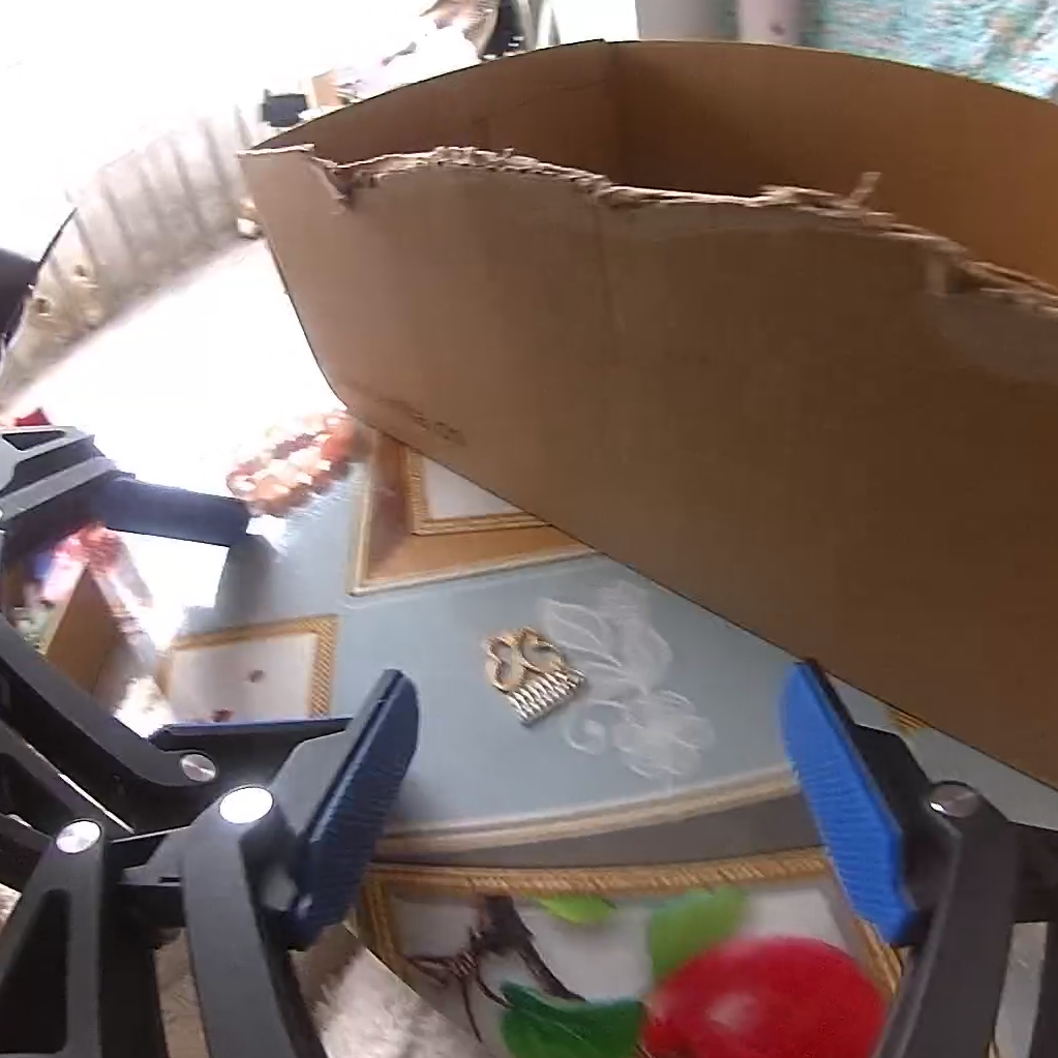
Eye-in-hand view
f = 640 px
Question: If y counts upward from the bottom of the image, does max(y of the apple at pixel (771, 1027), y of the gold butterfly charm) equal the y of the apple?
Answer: no

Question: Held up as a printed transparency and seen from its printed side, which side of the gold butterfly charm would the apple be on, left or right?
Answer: right

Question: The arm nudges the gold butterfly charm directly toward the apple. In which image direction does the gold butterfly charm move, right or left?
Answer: right

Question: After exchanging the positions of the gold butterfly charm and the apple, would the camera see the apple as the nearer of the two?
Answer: no

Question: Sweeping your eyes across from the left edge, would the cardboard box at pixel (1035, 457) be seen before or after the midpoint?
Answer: after

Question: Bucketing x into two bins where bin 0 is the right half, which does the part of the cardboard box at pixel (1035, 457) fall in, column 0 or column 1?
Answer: column 0

